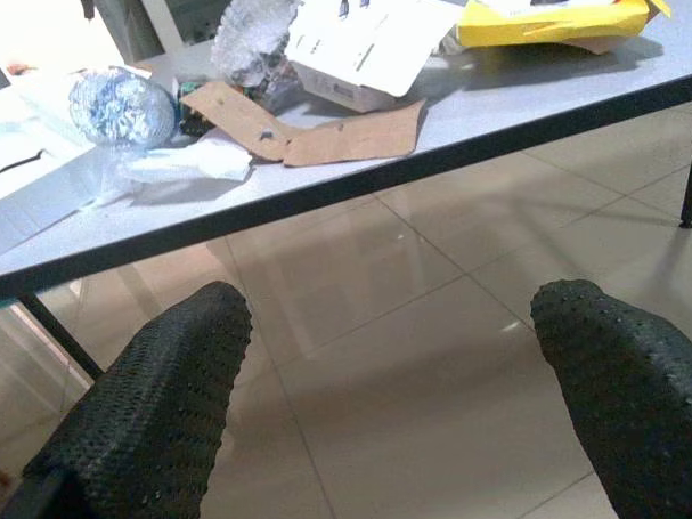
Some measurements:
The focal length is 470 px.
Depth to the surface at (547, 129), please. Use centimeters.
About 27.2 cm.
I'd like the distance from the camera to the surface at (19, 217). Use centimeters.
About 30.2 cm.
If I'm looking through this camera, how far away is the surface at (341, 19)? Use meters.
About 0.332 m.
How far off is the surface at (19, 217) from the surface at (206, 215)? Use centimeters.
About 13.1 cm.
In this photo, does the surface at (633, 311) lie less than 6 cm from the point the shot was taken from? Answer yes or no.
No.
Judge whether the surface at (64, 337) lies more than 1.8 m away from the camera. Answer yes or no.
No.
